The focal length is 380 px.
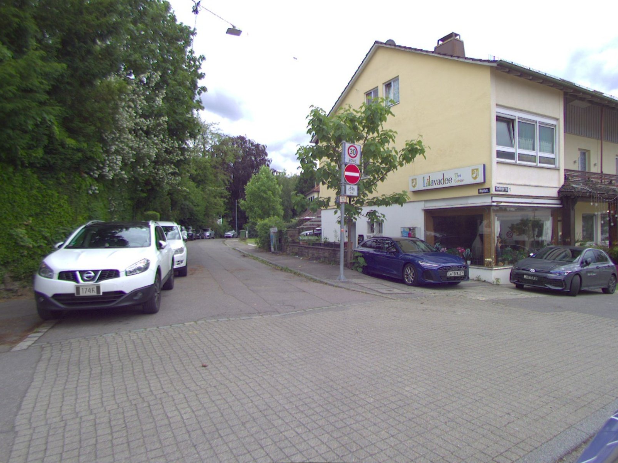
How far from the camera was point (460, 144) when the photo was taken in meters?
13.8

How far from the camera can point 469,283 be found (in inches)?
482

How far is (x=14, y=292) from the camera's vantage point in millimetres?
8149

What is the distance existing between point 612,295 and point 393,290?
275 inches

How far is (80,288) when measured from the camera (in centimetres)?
581

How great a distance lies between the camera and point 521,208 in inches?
548

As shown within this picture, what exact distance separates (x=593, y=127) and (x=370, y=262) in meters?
14.2

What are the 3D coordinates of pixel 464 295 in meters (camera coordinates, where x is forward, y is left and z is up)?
(9.63, -3.93, -1.57)

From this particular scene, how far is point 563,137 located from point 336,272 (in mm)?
10431

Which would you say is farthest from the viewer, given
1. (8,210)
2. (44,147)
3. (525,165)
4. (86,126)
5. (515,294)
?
(525,165)

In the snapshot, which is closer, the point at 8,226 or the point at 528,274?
the point at 8,226

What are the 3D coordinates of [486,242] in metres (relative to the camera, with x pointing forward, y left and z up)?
(13.25, -6.19, -0.38)

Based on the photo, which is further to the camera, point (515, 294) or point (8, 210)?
point (515, 294)

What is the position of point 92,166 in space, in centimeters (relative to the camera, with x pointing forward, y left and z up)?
(1021, 570, 165)

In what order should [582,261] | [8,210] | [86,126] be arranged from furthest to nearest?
[582,261] > [86,126] > [8,210]

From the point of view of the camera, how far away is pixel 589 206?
18.5 m

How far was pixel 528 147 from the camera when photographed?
45.2ft

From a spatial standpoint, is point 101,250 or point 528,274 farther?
point 528,274

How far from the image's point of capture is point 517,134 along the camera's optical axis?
1625cm

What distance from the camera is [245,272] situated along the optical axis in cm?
1251

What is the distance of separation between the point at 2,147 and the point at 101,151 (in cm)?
418

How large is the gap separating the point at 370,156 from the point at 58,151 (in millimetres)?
10081

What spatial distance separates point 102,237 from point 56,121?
2.73 metres
